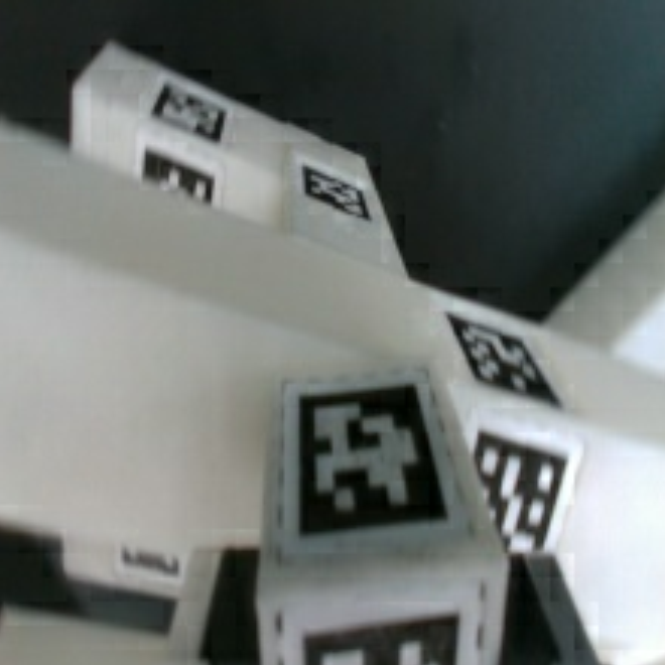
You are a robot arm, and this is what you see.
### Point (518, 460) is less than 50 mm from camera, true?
no

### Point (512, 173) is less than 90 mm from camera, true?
no

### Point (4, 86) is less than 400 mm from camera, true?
yes

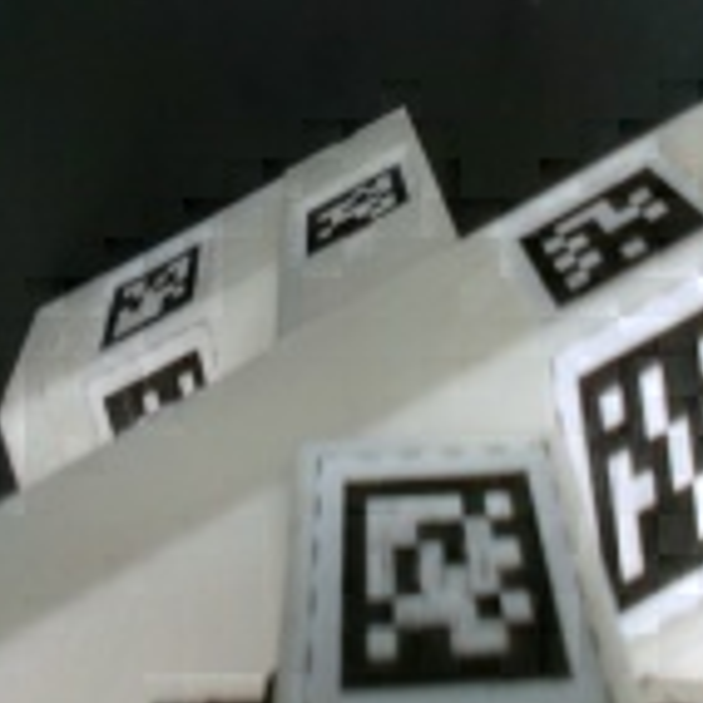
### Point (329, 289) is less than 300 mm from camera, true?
yes

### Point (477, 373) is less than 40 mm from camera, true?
no

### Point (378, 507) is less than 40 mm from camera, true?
no

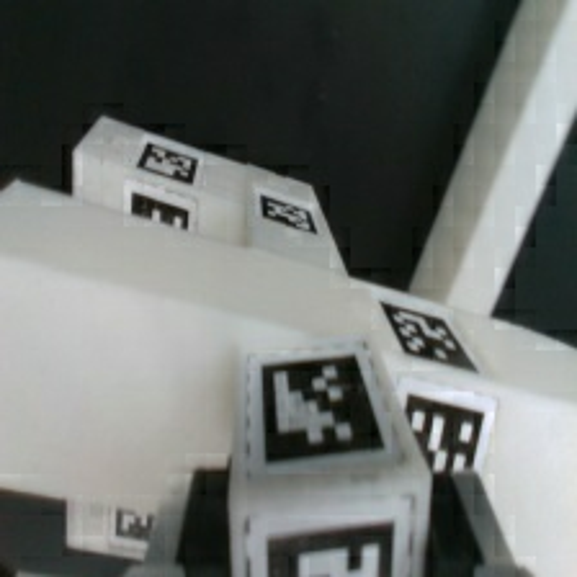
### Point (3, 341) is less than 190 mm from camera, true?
yes

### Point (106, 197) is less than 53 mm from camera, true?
no

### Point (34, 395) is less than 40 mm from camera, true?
no

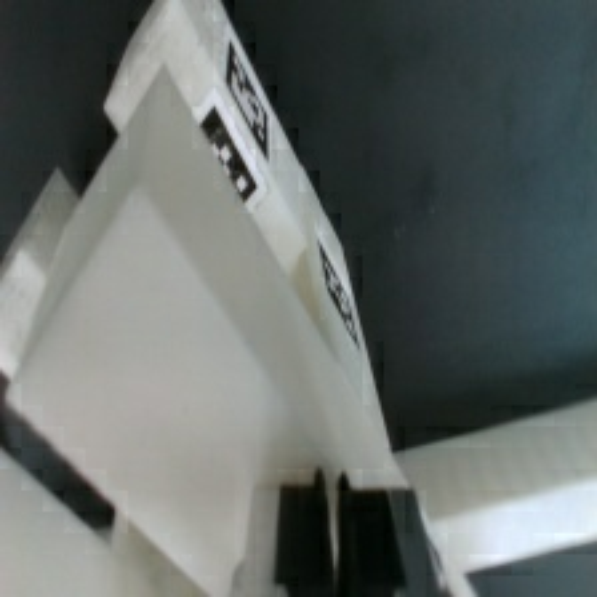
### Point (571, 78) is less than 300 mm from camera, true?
yes

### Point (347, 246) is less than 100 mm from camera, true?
no

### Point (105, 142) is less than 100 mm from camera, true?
no

